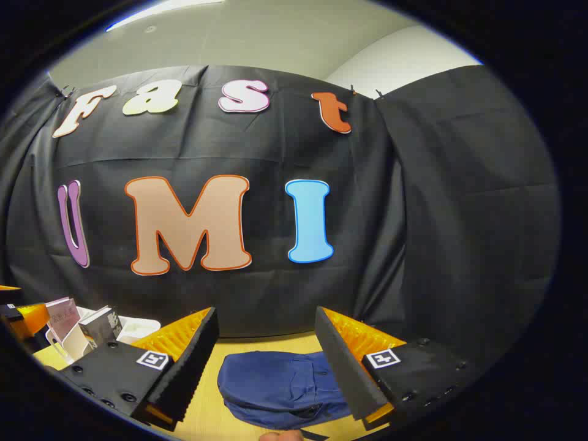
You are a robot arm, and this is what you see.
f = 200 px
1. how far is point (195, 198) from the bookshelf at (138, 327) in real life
0.459 metres
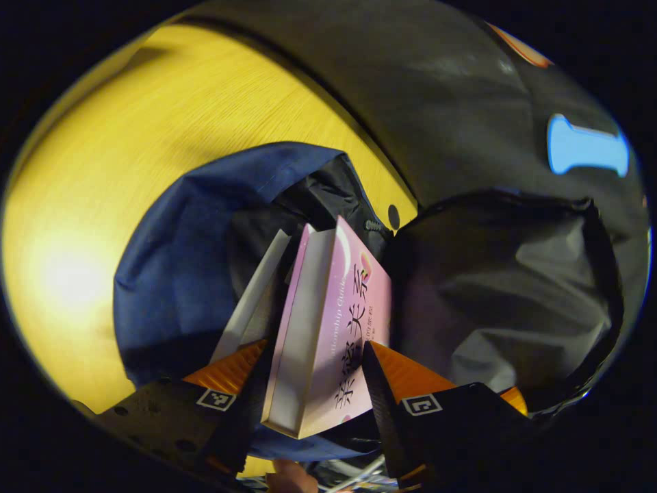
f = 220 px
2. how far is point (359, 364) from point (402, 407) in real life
0.084 metres
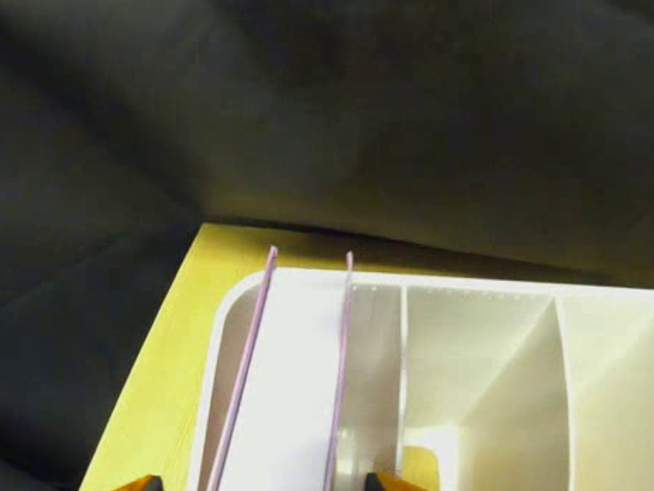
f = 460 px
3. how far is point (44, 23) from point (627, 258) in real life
0.436 metres
